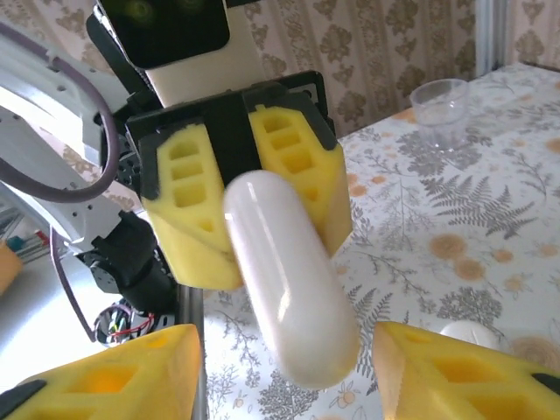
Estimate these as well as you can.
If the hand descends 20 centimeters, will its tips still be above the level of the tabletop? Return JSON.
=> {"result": true}
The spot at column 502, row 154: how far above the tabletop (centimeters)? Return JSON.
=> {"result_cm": 0.0}
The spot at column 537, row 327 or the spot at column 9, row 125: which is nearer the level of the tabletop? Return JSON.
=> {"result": "spot at column 537, row 327"}
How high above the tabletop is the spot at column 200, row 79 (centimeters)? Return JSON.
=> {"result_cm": 30.4}
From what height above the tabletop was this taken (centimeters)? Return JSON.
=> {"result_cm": 33.8}
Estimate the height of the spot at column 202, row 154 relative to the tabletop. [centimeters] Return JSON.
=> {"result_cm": 29.2}
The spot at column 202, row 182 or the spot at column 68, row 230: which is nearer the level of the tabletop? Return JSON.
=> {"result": "spot at column 68, row 230"}
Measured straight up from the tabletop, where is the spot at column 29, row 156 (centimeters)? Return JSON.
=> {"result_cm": 26.4}
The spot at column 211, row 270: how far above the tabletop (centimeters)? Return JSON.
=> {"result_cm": 27.4}
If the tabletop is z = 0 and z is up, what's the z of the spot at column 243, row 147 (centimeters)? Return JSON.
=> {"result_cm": 27.7}
